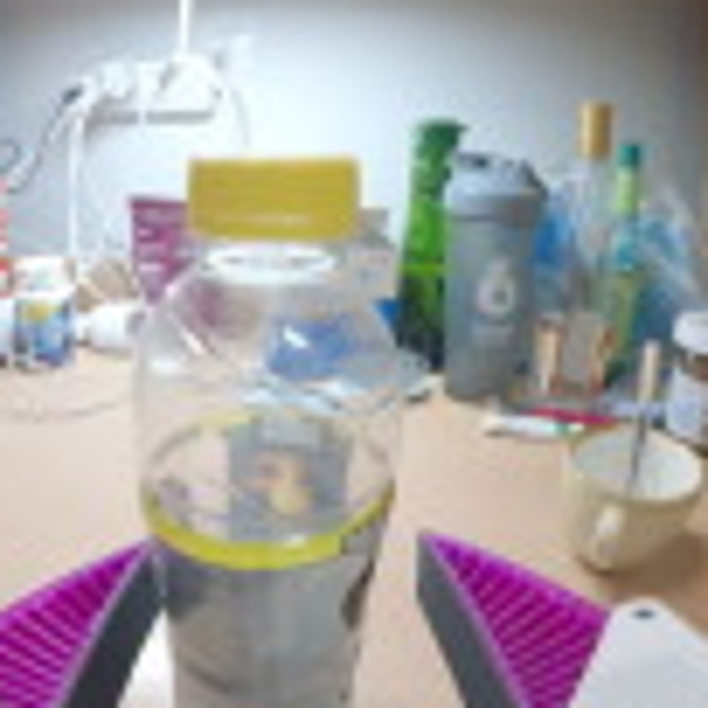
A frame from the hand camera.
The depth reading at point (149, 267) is 24 inches.
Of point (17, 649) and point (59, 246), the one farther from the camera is point (59, 246).
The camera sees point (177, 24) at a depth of 27 inches.
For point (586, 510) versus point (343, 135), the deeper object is point (343, 135).
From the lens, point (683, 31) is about 28 inches away.
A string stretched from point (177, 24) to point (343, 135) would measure 11 inches.
